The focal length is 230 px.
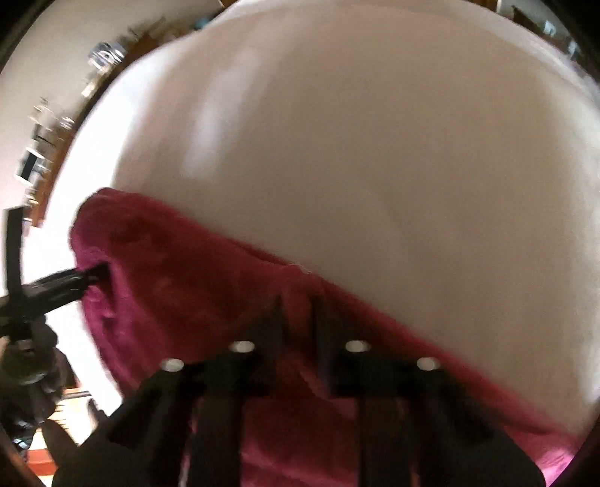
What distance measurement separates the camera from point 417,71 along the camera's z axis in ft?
0.433

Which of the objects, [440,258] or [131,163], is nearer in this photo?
[440,258]

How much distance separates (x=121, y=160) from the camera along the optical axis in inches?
9.40

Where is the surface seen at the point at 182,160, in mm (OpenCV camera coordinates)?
(-115, -85, 198)

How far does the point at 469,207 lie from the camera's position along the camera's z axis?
0.371ft

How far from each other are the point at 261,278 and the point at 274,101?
14.0 centimetres

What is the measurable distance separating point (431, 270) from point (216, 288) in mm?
136

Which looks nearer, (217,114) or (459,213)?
(459,213)

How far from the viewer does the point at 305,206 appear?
0.151 meters

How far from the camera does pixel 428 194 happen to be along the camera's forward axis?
12.1 centimetres

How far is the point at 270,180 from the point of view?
0.535 ft

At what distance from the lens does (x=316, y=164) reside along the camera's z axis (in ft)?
0.488

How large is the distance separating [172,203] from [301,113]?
145mm

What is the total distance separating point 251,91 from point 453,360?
25.6 cm

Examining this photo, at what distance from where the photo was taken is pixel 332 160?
0.144 m

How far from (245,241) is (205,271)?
3.7cm

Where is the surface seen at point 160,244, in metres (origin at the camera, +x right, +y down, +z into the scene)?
(-0.114, -0.001, 0.169)

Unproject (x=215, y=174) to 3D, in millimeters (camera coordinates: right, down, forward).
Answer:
(-71, -61, 184)

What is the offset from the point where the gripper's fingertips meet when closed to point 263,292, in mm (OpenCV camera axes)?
(-22, -8, 9)

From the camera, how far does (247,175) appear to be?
6.74 inches

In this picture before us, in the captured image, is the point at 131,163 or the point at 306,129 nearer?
the point at 306,129

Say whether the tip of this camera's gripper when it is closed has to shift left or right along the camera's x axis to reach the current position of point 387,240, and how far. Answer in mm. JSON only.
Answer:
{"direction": "right", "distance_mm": 51}

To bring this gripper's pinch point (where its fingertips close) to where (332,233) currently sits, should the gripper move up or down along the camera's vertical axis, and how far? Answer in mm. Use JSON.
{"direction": "up", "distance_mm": 44}

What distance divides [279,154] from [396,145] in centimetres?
8.3

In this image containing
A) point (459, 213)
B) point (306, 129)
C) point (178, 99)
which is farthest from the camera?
point (178, 99)

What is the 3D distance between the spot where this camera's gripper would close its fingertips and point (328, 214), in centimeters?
6.1

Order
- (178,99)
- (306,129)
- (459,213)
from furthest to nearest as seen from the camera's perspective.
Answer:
(178,99)
(306,129)
(459,213)
